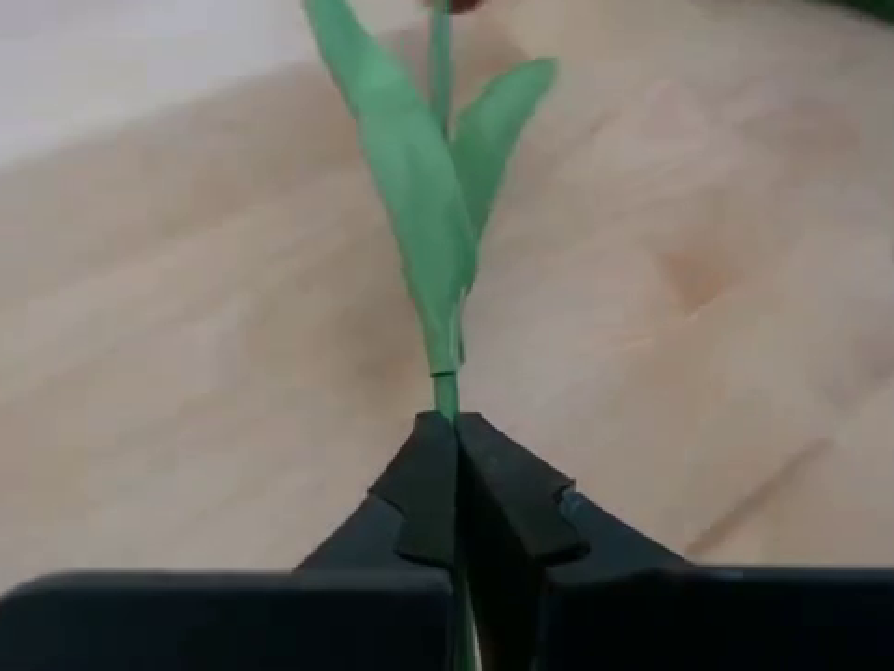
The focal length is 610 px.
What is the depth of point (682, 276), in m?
0.17
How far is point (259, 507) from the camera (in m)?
0.13
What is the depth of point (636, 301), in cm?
17.0
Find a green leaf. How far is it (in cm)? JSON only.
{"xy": [490, 122], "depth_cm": 15.6}
